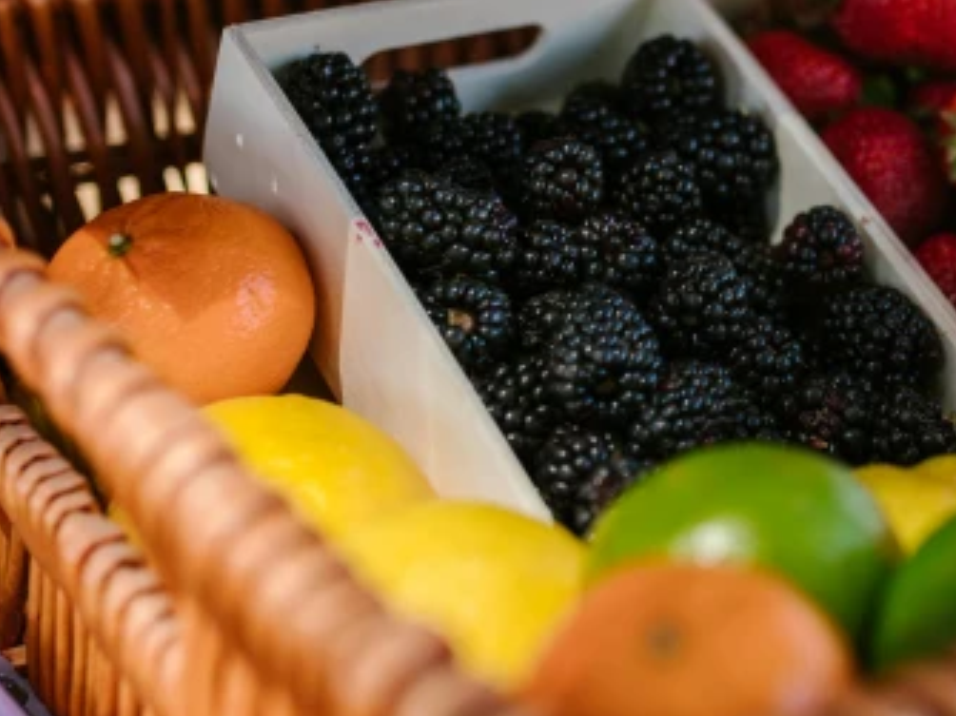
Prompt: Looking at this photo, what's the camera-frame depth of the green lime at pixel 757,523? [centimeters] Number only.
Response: 56.4

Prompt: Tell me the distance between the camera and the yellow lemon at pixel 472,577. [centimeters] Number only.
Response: 59.5

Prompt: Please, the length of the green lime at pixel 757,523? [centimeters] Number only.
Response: 5.9

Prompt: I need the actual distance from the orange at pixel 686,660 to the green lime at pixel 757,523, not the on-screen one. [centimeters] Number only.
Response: 5.7

